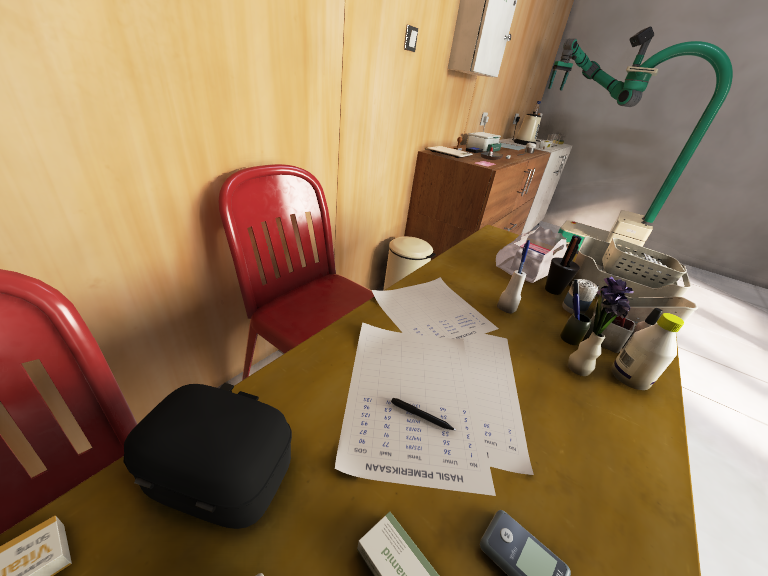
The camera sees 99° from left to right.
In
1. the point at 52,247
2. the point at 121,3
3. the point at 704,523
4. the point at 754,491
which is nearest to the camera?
the point at 121,3

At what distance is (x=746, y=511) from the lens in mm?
1158

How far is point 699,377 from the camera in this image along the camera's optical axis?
174.1cm

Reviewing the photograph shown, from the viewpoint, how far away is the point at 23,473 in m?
0.538

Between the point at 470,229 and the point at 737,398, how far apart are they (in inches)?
61.94

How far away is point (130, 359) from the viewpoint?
3.275 feet

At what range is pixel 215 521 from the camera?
342 millimetres

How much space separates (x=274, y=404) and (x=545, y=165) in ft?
8.821

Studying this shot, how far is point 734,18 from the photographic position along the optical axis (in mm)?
2416

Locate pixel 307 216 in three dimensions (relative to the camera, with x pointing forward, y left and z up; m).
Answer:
(1.352, 0.316, 0.296)

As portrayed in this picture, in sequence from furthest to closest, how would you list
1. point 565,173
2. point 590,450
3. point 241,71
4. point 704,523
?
point 565,173 → point 704,523 → point 241,71 → point 590,450

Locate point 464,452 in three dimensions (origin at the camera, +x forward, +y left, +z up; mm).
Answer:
(462, -114, -233)

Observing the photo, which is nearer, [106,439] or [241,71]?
[106,439]

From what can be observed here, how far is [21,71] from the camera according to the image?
61.3 centimetres

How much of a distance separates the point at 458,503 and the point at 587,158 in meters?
3.775

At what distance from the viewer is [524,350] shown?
2.189ft

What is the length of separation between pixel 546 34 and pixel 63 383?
362.1 cm

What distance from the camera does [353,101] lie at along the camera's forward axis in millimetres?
1301

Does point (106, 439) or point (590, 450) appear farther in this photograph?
point (106, 439)

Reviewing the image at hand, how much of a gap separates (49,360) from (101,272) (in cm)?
40.2

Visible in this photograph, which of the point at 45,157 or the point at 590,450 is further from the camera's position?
the point at 45,157

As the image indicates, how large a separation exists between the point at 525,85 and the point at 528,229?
1211 millimetres

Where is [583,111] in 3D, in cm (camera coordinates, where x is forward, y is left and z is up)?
(313.3, -191.3, 169.2)
